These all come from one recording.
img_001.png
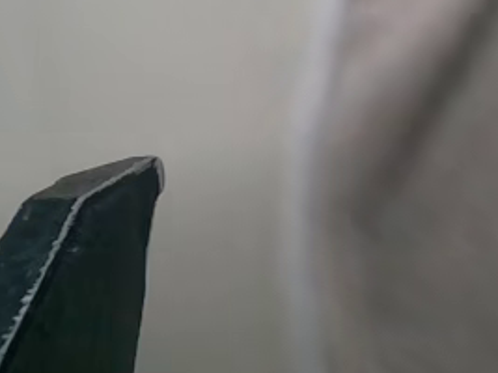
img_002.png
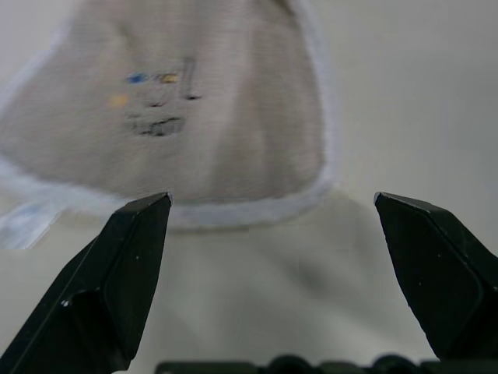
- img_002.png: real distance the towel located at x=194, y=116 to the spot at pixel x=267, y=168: 1.9 inches
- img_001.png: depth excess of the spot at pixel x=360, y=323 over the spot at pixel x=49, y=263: 4.7 inches
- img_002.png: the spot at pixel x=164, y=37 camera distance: 7.1 inches
